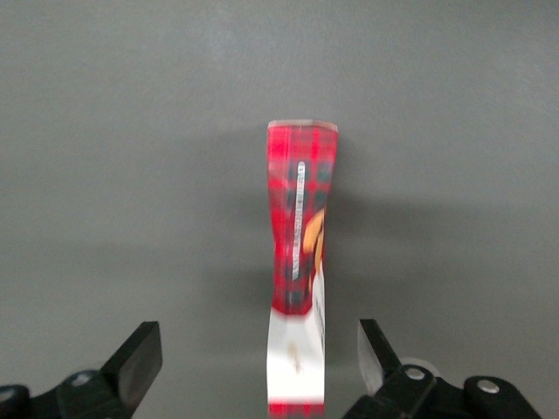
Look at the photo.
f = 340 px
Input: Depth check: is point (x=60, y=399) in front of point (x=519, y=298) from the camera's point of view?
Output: Yep
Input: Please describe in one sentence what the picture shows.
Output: The picture shows a narrow package with a red tartan pattern and a white section on a grey surface, with the dark fingers of a gripper at the lower edges.
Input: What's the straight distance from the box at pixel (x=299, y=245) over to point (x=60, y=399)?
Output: 14.0 cm
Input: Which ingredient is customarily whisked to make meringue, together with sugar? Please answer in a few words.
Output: Egg whites
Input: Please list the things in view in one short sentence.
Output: A red tartan and white package, a plain grey surface and two black gripper fingers are in view.
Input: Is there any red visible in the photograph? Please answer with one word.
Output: Yes
